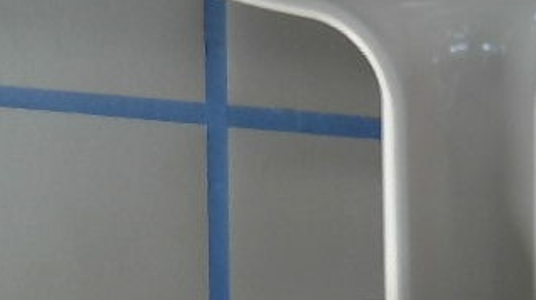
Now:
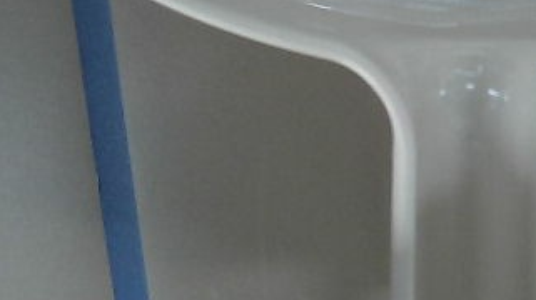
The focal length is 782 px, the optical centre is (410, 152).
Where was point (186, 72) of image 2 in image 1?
out of view
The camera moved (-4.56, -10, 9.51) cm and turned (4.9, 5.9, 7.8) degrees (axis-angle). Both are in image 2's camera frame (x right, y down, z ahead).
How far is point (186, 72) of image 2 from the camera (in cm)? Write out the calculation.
In image 1: out of view, so can't triangulate
Depth by eye ≈ 20.5 cm
